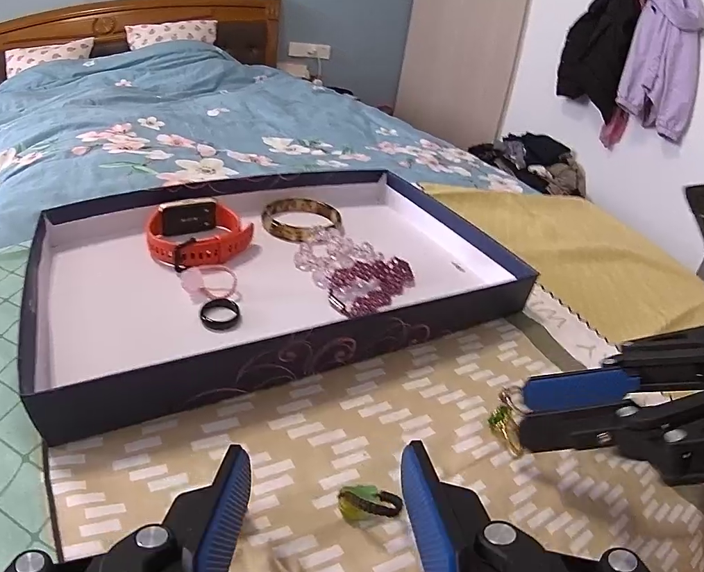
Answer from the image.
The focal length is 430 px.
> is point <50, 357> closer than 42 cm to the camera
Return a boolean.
true
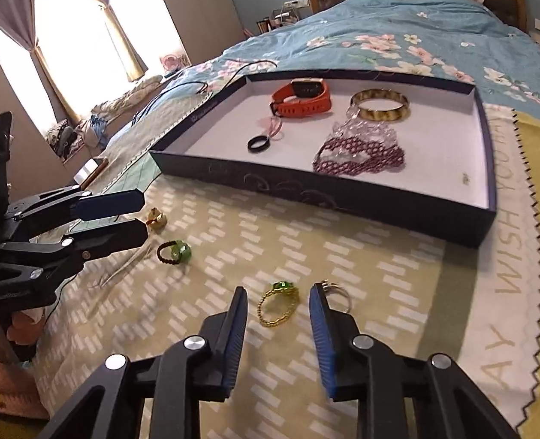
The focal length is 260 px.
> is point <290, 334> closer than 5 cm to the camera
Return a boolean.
false
